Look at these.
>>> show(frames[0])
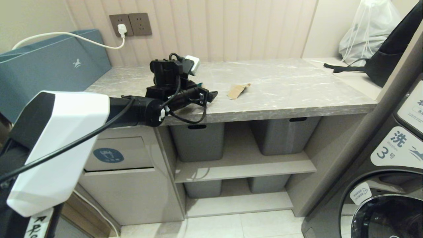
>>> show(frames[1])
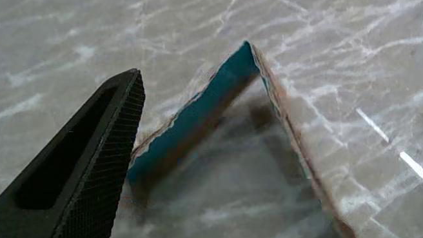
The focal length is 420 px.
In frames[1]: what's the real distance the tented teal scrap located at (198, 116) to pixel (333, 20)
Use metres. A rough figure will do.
0.07 m

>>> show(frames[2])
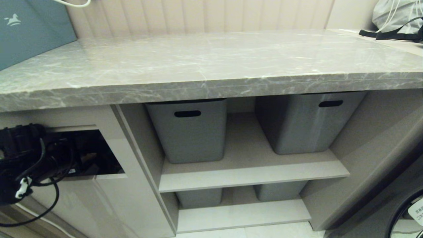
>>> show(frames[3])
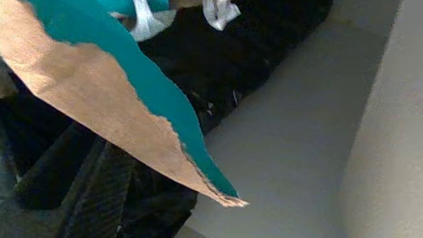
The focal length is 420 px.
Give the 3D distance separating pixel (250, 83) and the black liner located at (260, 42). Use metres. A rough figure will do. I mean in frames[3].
0.04 m

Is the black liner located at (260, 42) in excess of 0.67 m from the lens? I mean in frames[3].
No

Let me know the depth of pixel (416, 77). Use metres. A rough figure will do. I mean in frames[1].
0.14 m

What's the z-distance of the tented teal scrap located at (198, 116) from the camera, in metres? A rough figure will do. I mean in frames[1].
0.14 m

